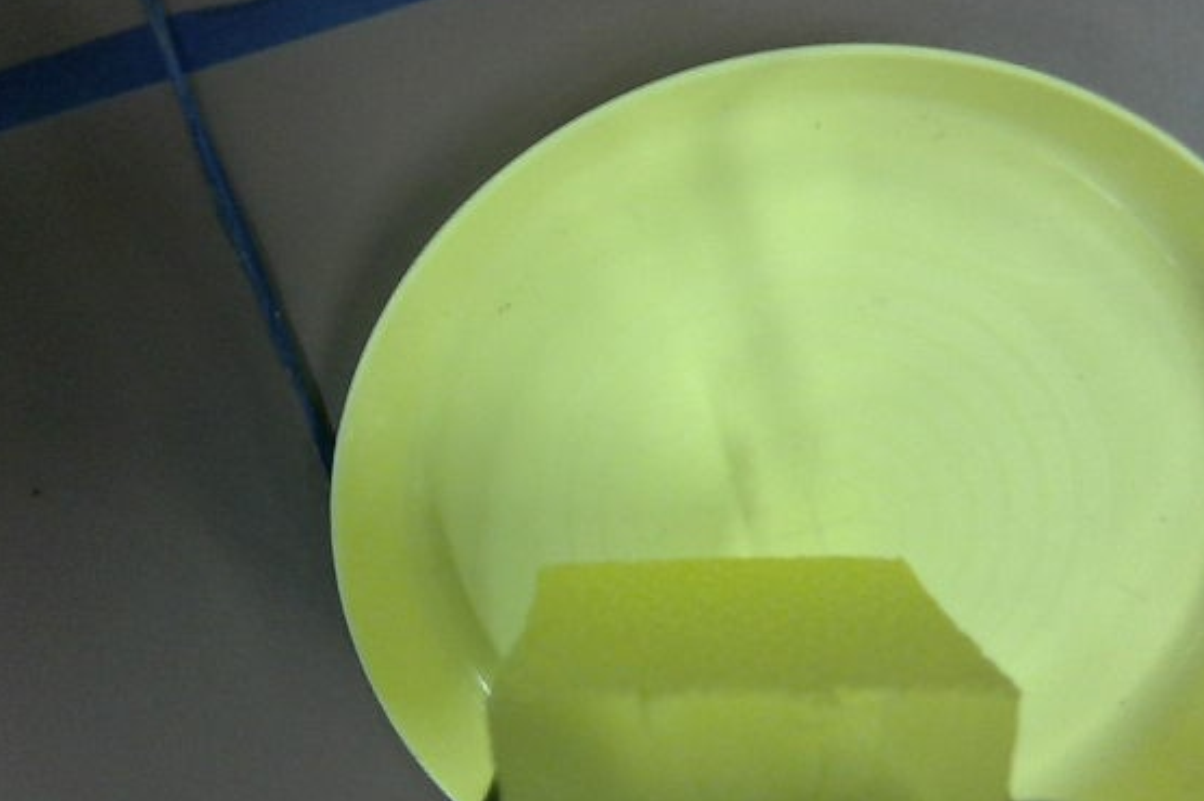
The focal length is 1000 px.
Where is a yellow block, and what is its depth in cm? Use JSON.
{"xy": [754, 737], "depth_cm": 10.8}
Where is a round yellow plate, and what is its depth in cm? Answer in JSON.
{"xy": [869, 371], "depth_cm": 19.7}
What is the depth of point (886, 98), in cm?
17.7
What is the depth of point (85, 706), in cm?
23.7
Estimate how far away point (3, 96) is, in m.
0.19
